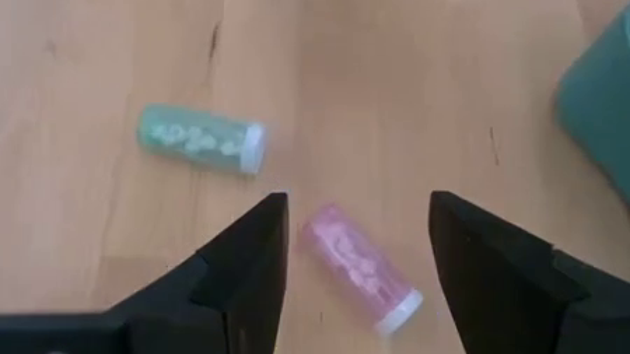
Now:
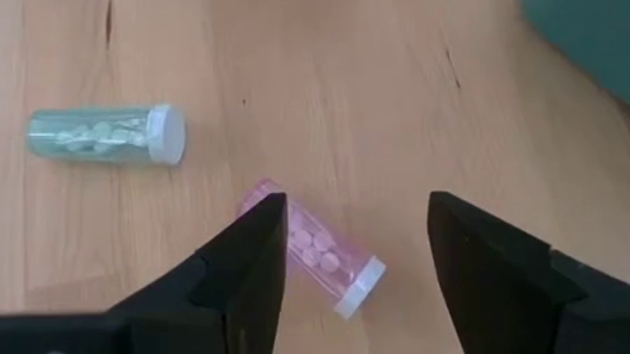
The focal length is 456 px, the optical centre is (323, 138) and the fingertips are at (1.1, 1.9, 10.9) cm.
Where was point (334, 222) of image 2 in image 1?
[380, 251]
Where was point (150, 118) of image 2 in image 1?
[248, 133]
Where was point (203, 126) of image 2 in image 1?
[279, 148]
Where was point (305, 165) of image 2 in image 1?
[362, 199]
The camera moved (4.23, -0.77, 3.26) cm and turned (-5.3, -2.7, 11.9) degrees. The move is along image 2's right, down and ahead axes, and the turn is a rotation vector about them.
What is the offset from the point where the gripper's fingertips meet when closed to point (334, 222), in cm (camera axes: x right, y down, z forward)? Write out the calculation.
Match in image 1: (380, 251)
Lens distortion: small
Corrected for the turn = (380, 251) rotated by (5.3, 2.7, -11.9) degrees = (418, 192)
Parallax in x = 418 - 334 = 84 px
Pixels from centre = 418 - 323 = 95 px
Depth = (focal length * move right - pixels from centre * move ahead) / parallax = (456 * 4.23 - 95 * 3.26) / 84 = (1928.88 - 309.7) / 84 = 1619.18 / 84 = 19.3 cm
Right of the camera = (x - centre x) * depth / focal length = (334 - 323) * 19.3 / 456 = 0.5 cm
Down from the camera = (y - centre y) * depth / focal length = (222 - 138) * 19.3 / 456 = 3.6 cm
From the fingertips = (right, down, depth) - fingertips = (0.5, 3.6, 19.3) - (1.1, 1.9, 10.9) = (-0.6, 1.7, 8.4) cm
Is that point where the fingertips would close? no
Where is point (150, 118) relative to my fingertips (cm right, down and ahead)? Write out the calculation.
Match in image 1: (248, 133)
Lens distortion: small
Corrected for the turn = (248, 133) rotated by (5.3, 2.7, -11.9) degrees = (266, 104)
Parallax in x = 266 - 150 = 116 px
Pixels from centre = 266 - 323 = -57 px
Depth = (focal length * move right - pixels from centre * move ahead) / parallax = (456 * 4.23 - (-57) * 3.26) / 116 = (1928.88 - (-185.82)) / 116 = 2114.7 / 116 = 18.2 cm
Right of the camera = (x - centre x) * depth / focal length = (150 - 323) * 18.2 / 456 = -6.9 cm
Down from the camera = (y - centre y) * depth / focal length = (118 - 138) * 18.2 / 456 = -0.8 cm
From the fingertips = (right, down, depth) - fingertips = (-6.9, -0.8, 18.2) - (1.1, 1.9, 10.9) = (-8.0, -2.7, 7.3) cm
Is that point where the fingertips would close? no
